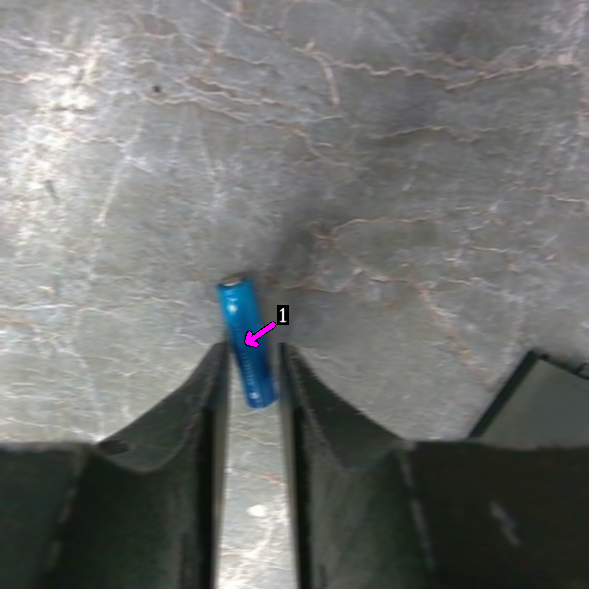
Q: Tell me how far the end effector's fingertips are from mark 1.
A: 0.4 cm
